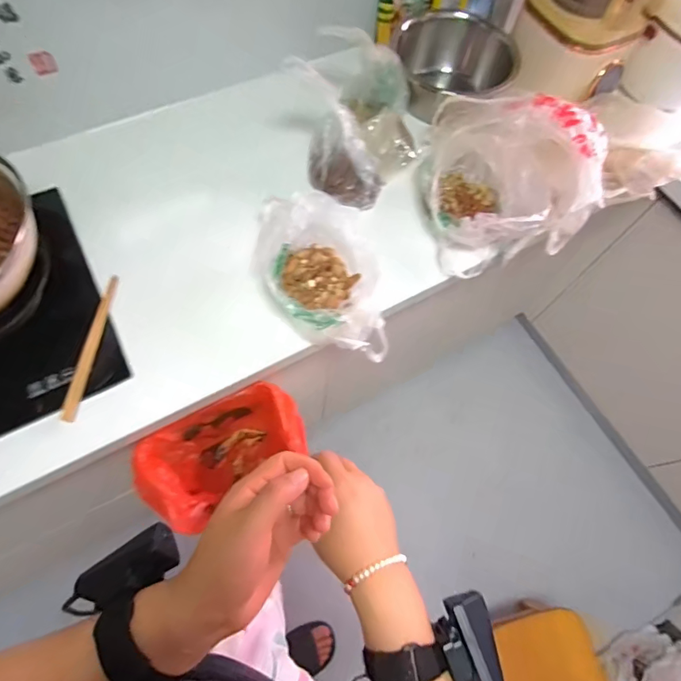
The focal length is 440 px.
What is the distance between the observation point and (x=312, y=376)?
41.17 inches

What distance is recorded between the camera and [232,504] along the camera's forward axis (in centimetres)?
31.7

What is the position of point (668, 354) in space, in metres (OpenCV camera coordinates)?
(1.049, 0.043, 1.402)

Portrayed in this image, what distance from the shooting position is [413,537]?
79.51 inches

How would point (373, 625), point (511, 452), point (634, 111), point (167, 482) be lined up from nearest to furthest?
point (373, 625) < point (167, 482) < point (634, 111) < point (511, 452)

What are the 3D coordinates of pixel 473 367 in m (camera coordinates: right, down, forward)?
(0.590, 0.122, 1.954)

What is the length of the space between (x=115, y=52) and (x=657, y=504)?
193.9 cm

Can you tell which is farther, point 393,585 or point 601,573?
point 601,573

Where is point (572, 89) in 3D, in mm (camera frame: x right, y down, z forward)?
(471, -511, 893)

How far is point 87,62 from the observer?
792 millimetres

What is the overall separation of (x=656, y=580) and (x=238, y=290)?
165.5 centimetres

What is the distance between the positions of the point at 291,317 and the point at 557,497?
1.581 metres

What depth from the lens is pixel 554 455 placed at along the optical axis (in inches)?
69.56

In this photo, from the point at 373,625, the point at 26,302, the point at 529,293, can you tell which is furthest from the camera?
the point at 529,293

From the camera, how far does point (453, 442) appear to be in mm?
2016

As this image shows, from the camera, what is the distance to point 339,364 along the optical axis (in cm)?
104.9

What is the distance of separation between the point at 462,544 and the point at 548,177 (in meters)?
1.655

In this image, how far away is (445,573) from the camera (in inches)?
75.50

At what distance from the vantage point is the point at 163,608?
0.287 meters

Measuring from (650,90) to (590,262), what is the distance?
534 millimetres

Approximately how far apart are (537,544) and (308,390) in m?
1.320

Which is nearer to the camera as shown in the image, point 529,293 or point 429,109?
point 429,109

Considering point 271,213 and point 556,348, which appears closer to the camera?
point 271,213
